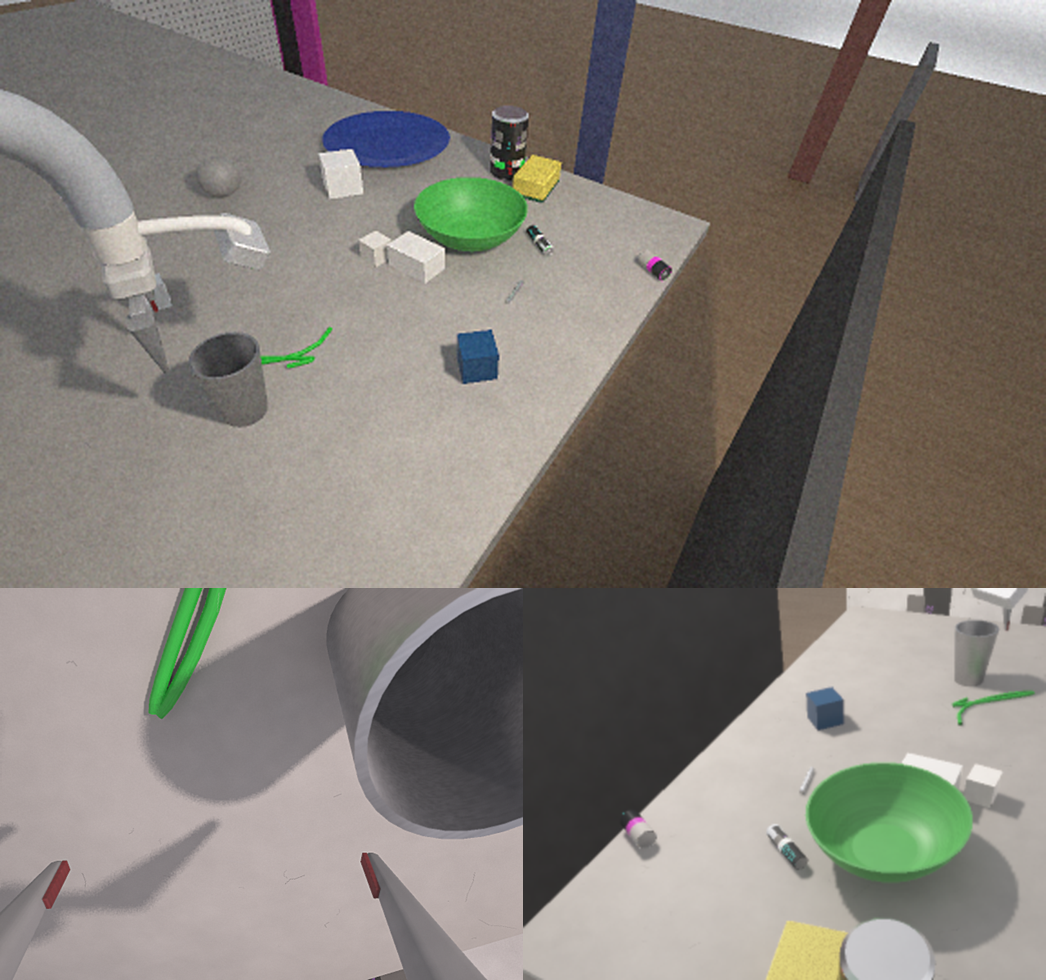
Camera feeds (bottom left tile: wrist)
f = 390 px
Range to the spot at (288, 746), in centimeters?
about 19.4cm

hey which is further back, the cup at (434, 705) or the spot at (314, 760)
the spot at (314, 760)

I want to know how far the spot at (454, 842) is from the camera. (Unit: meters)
about 0.238m

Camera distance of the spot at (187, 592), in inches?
about 5.8in

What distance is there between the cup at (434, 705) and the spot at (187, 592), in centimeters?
about 10.4cm

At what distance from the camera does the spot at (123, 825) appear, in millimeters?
about 218mm

